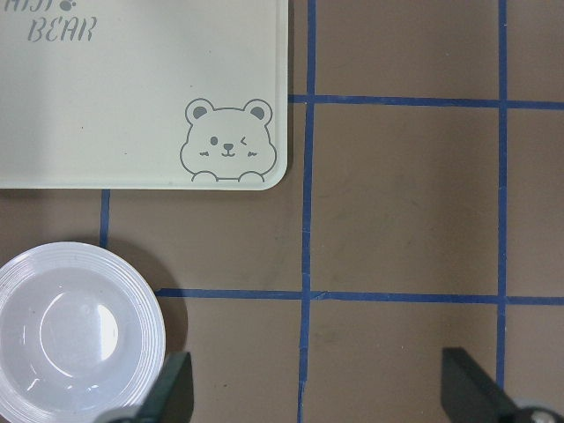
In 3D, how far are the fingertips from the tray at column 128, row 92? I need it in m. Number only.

0.444

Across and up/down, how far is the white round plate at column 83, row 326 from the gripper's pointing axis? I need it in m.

0.252 left, then 0.115 down

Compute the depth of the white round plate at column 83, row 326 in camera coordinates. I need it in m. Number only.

0.489

